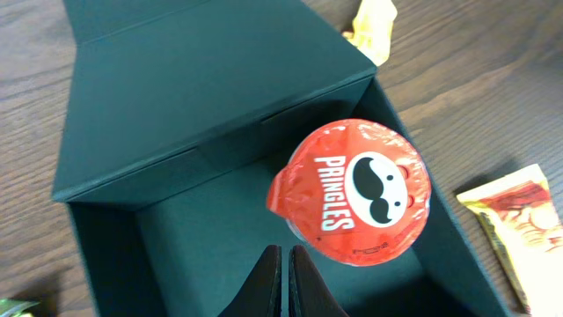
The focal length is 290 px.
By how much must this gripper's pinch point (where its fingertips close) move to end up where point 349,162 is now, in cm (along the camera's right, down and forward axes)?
(3.3, -3.2, 4.4)

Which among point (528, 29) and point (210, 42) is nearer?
point (210, 42)

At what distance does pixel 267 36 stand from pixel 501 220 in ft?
0.718

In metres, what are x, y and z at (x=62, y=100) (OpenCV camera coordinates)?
(-0.196, -0.051, 0.251)

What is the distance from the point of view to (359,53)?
7.17 inches

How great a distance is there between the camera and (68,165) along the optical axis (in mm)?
166

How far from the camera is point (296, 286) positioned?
0.066m

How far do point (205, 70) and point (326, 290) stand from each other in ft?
0.562

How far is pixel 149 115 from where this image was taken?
179 mm

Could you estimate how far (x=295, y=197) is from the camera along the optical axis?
5.30 inches

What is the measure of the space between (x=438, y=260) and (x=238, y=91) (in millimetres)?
175

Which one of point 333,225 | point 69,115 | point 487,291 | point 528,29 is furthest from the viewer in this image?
point 528,29

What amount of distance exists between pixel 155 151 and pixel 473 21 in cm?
31.6

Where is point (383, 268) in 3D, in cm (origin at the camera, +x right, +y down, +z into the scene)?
(7.8, 8.6, 22.3)

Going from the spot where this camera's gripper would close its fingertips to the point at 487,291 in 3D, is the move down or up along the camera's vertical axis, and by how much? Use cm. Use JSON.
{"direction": "down", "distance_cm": 3.8}

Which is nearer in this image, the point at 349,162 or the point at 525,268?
the point at 349,162

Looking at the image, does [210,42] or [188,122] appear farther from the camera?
[210,42]

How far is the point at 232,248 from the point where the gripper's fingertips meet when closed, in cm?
13.9

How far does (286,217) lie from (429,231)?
11.1cm

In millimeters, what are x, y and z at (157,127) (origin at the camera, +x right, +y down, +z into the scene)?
(-76, -19, 171)

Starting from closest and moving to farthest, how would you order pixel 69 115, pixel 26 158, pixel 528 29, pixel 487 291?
pixel 487 291, pixel 69 115, pixel 26 158, pixel 528 29

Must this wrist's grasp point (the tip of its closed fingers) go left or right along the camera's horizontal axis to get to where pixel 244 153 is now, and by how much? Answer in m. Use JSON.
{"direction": "left", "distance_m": 0.028}

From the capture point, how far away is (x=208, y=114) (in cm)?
17.0

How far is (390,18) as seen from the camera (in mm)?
254

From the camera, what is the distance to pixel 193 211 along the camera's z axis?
229 millimetres

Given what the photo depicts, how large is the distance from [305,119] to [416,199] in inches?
3.56

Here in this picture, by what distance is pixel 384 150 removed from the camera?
141 mm
